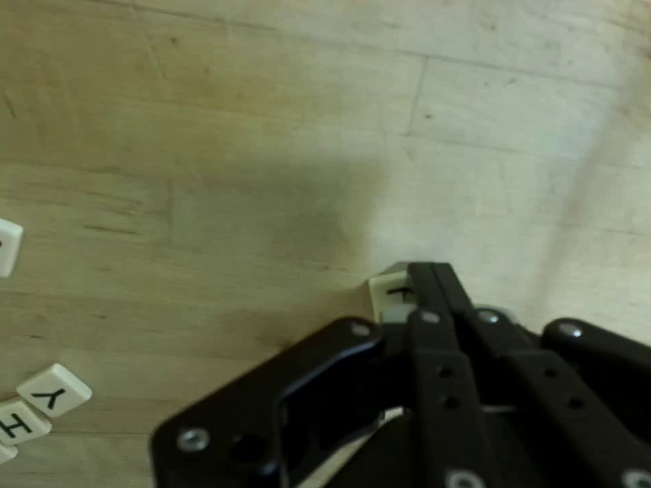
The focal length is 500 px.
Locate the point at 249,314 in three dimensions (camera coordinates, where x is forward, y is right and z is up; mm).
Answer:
(178, -27, -25)

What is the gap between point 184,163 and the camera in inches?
5.87

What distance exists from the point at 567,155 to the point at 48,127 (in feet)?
0.508

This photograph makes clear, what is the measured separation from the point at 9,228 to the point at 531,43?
162mm

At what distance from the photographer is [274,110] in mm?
143

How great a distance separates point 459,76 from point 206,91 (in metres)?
0.072

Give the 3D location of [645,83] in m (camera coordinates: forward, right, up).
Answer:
(0.146, 0.095, 0.048)

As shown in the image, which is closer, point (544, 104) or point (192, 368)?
point (544, 104)

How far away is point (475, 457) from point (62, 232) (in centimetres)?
13.9

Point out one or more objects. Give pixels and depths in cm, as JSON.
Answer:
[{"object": "partly covered tile", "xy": [386, 292], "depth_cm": 17.3}]

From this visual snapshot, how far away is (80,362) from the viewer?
0.601 feet

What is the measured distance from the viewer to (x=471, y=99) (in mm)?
145

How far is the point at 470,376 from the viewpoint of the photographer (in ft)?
0.313

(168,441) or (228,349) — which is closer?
(168,441)

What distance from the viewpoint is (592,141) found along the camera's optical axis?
15.4 centimetres

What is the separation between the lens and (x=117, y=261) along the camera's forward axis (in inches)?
6.45

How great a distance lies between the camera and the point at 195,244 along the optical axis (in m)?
0.163
